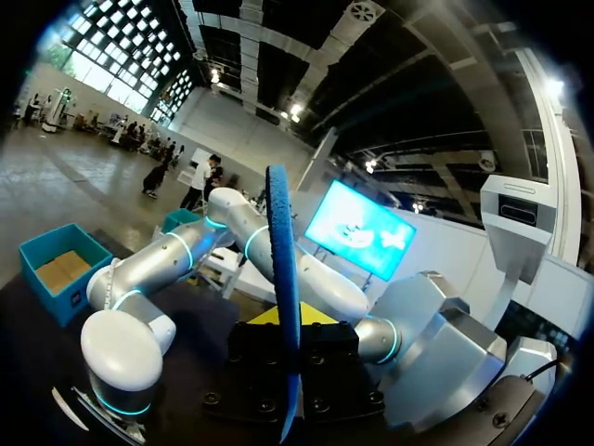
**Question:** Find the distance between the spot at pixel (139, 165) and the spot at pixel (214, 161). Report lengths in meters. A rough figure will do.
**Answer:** 3.8 metres.

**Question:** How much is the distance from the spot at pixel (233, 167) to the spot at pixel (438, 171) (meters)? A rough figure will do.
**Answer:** 7.6 metres.

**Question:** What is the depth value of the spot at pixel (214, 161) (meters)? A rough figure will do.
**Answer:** 4.1 metres.

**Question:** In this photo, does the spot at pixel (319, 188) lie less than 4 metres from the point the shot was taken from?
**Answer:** No.

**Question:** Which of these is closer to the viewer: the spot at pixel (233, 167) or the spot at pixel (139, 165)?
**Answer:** The spot at pixel (139, 165).

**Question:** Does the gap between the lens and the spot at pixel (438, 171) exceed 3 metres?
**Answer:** Yes.

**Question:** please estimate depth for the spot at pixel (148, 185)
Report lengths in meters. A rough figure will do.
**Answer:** 3.8 metres.

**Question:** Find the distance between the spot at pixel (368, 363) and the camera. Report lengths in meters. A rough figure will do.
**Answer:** 0.4 metres.

